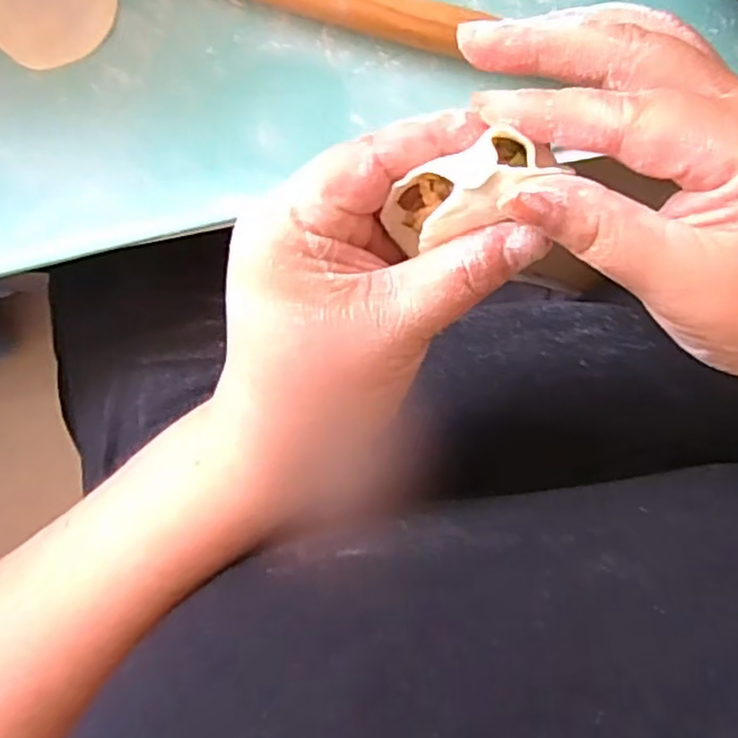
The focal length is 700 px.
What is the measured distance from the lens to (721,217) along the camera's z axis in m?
0.164

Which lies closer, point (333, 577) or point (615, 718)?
point (615, 718)

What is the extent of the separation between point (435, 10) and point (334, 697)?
1.031ft

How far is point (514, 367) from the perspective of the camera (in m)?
0.311

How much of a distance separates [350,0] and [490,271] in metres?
0.229

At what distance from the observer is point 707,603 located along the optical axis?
0.570 ft

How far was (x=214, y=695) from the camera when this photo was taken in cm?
18.7

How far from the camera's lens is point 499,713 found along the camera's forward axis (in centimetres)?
16.6

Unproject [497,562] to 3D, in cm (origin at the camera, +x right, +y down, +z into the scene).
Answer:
(3.6, 5.1, 19.4)

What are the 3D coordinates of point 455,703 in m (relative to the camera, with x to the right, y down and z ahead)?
(0.021, 0.074, 0.170)

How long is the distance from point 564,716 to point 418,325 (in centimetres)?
9.9

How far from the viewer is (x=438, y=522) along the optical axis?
212 mm

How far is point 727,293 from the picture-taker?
0.169 meters

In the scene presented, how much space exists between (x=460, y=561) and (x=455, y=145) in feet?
0.376

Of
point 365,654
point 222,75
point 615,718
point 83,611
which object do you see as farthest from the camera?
point 222,75

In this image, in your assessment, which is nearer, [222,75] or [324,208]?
[324,208]

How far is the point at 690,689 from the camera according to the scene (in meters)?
0.162

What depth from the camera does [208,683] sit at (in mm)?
191

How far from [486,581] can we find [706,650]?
55 millimetres

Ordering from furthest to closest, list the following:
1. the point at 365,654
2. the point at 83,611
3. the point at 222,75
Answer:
the point at 222,75 → the point at 83,611 → the point at 365,654

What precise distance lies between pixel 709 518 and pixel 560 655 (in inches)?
2.30

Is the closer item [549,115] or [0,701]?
[549,115]

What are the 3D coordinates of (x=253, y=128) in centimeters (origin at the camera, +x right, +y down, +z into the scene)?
(-6.3, -13.5, 38.2)
